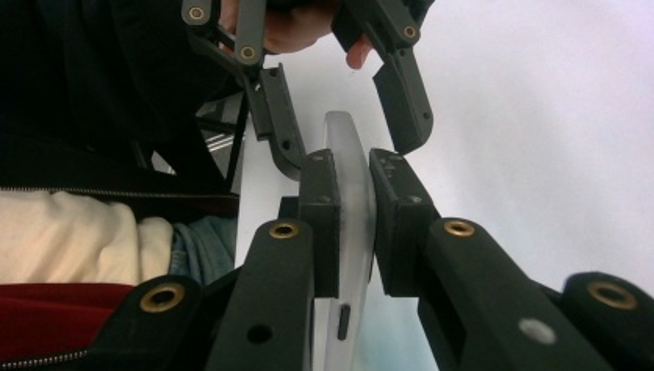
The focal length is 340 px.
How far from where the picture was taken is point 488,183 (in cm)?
24.6

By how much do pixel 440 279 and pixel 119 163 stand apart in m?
0.400

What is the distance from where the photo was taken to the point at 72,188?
32.4cm

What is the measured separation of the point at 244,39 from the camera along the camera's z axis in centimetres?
12.2

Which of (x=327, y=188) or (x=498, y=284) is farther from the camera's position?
(x=327, y=188)

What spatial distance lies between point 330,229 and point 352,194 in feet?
0.050

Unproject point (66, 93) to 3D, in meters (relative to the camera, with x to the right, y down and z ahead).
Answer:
(-0.243, -0.086, 0.315)

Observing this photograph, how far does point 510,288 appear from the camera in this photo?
0.183 ft

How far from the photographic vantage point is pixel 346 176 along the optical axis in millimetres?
96

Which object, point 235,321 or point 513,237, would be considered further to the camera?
point 513,237

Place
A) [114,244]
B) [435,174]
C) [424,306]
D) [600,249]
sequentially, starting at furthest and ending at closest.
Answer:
[114,244]
[435,174]
[600,249]
[424,306]

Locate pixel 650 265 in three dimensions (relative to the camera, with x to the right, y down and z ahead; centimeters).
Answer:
(17.8, 4.4, 18.7)

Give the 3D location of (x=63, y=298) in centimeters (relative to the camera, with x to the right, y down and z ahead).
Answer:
(-20.6, 8.8, 26.3)

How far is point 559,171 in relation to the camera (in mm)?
232

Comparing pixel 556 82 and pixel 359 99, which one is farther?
pixel 359 99

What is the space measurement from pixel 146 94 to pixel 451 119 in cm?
25.9

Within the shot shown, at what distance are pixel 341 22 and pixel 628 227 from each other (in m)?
0.203

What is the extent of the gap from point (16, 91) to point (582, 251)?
0.455 m

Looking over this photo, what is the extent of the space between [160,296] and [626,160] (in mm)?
278

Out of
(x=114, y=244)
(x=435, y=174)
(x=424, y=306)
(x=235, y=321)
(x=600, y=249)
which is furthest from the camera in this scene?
(x=114, y=244)

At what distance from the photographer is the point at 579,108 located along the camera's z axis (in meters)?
0.251

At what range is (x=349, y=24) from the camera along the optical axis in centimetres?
16.2

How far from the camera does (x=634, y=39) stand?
26.5 cm
